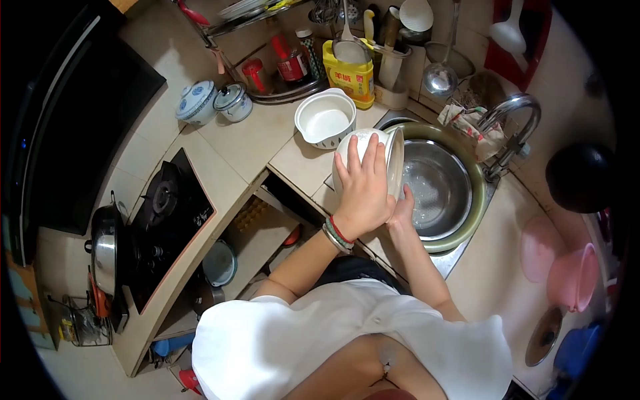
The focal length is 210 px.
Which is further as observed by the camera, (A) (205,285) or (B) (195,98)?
(A) (205,285)

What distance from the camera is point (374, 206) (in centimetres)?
28.2

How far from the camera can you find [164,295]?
599 mm

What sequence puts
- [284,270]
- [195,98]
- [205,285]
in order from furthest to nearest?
[205,285], [195,98], [284,270]

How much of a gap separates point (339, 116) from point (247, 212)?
93.8 cm

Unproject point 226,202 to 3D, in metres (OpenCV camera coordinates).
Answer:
(-0.285, -0.016, 0.633)

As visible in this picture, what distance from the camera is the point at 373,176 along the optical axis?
0.943 feet

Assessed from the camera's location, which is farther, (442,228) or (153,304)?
(153,304)

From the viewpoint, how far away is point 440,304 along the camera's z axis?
310 mm

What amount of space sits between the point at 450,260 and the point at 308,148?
0.514 m

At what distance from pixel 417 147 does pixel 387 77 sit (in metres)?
0.253

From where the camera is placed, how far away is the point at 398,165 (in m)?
0.435

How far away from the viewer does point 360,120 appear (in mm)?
582

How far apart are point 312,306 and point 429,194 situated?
0.534 m

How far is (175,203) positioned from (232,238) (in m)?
0.613

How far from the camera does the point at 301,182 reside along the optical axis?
1.920 feet

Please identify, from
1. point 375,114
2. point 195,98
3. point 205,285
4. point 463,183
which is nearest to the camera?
point 463,183

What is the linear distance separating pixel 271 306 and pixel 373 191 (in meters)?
0.205

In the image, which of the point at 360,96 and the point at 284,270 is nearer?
the point at 284,270

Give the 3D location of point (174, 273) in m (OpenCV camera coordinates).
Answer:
(-0.509, 0.242, 0.601)

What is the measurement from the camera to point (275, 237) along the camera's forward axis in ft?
3.940

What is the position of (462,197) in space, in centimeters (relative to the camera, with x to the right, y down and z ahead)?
(44.4, -3.0, 48.9)

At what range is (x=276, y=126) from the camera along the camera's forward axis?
26.35 inches
